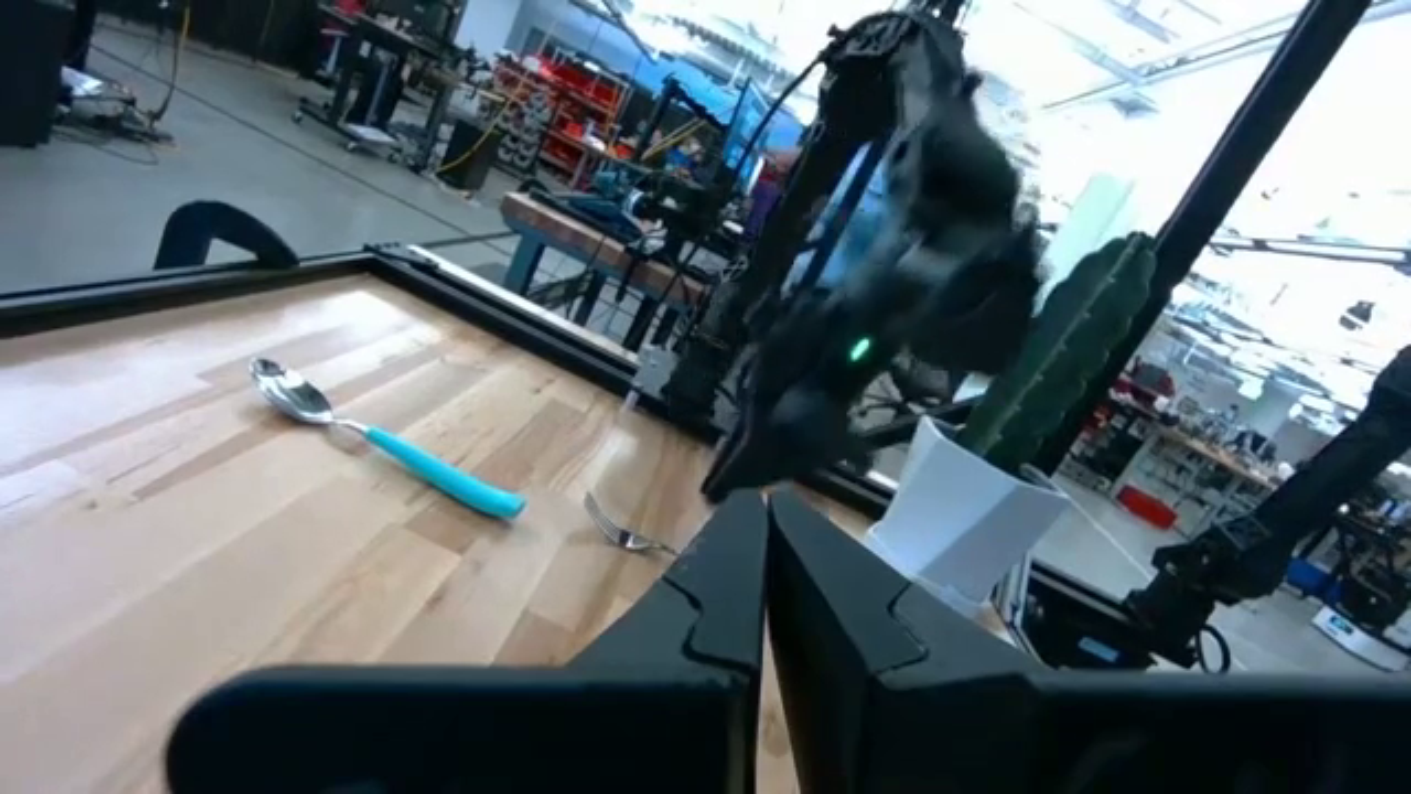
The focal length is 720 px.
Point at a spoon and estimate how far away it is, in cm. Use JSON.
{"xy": [281, 384], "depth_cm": 44.5}
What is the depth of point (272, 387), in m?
0.44
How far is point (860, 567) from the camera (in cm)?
7.7
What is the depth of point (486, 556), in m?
0.39
